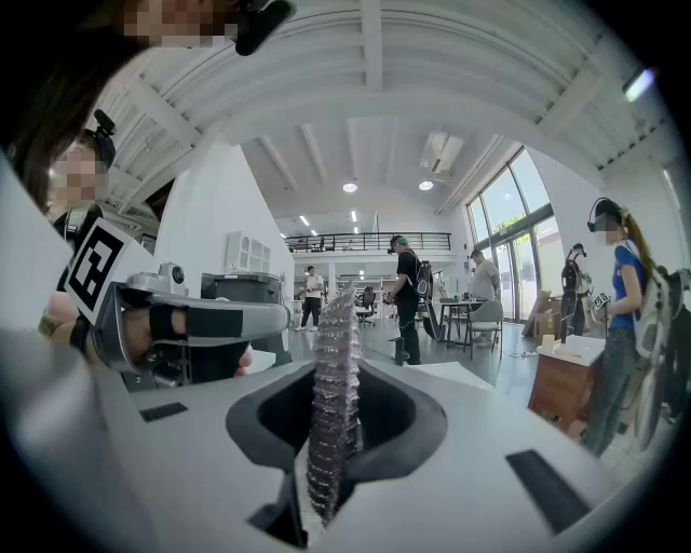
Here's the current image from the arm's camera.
From where the camera stands, is point (483, 204) or point (375, 341) closer?

point (375, 341)

Can you tell how far point (380, 353) is from the camera? A rough figure will do. Say it as you would aloud.

two hundred twenty-eight centimetres

Range to point (416, 186)? A rough figure will do. Say it as you would aloud.

six hundred five centimetres

Find the depth of point (472, 157). A rough figure will do. Say it as you would aloud.

three hundred forty-six centimetres

Give me the depth of point (463, 240). A rough figure will do. Say it as you would aloud.

five hundred thirty-two centimetres

